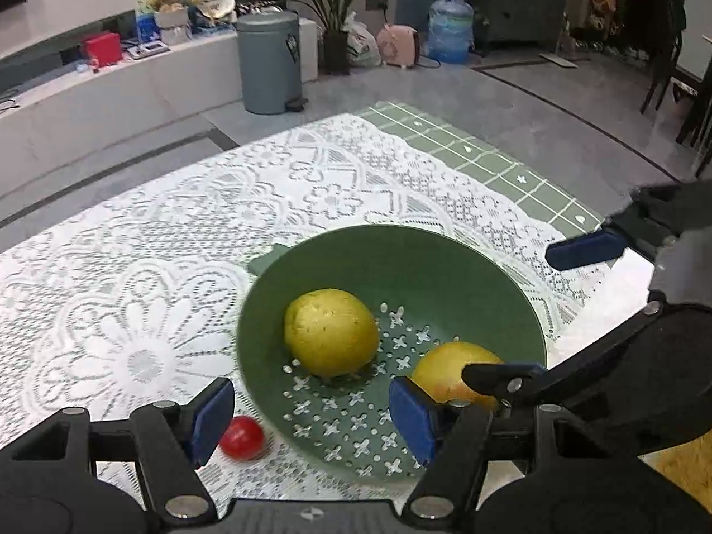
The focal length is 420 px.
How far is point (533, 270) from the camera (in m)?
0.39
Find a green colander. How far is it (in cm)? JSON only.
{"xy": [505, 293], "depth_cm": 27.9}
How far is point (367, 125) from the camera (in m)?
0.61
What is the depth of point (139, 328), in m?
0.35
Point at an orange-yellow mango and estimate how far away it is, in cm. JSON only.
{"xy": [443, 366], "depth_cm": 25.8}
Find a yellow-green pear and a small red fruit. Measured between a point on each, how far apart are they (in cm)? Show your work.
Yellow-green pear: at (330, 331), depth ~ 27.9 cm
Small red fruit: at (243, 436), depth ~ 26.4 cm
Gap across the image ~ 9.1 cm
Depth gap = 27.9 - 26.4 = 1.5 cm
Total distance = sqrt(gap across the image**2 + depth gap**2) = sqrt(9.1**2 + 1.5**2) = 9.2 cm
